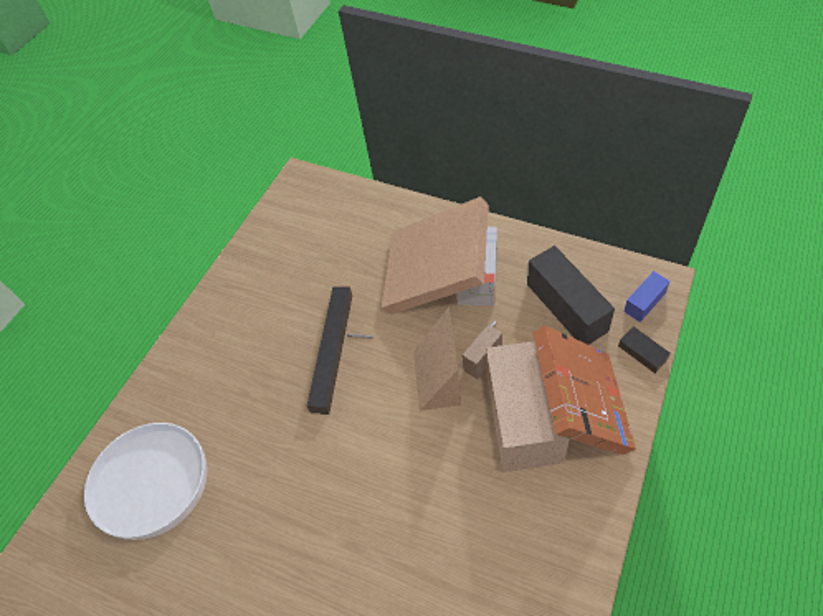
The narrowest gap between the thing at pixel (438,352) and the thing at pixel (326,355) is 103 mm.
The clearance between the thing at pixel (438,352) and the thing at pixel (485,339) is 9 mm.
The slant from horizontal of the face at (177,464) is 0 degrees.
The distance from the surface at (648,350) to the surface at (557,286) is 154 mm.
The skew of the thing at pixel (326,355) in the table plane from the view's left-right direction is 83 degrees.
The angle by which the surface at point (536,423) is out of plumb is 90 degrees.
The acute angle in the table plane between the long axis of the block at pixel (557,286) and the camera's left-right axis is 59 degrees.
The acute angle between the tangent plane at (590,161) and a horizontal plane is 90 degrees.
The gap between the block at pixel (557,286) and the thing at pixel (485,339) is 95 mm.
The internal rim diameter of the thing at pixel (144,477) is 142 mm.
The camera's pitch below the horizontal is 57 degrees.
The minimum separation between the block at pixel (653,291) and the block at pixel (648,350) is 21 mm.
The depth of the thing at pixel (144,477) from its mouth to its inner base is 18 mm.
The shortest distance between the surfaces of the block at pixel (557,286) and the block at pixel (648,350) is 24 mm.
